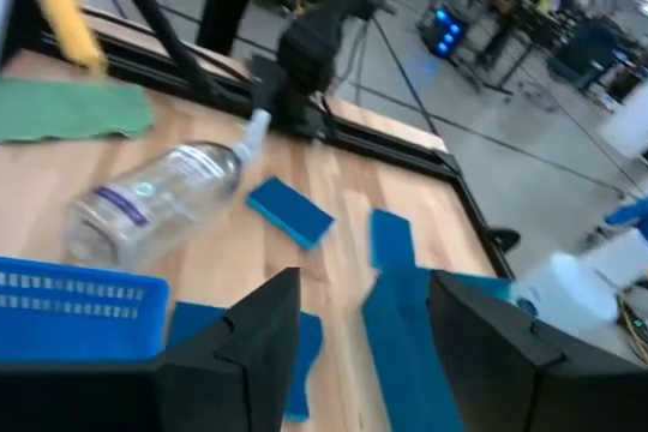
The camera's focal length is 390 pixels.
Q1. fingertips to the small blue sponge at 276,202, forward component along the gripper's pointing direction only? Tell me briefly.
A1. Roughly 0.396 meters ahead of the tips.

Q2. Determine the left-right offset of the small blue sponge at 276,202 from the fingertips. Tell me briefly.
A2. Approximately 0.080 meters left.

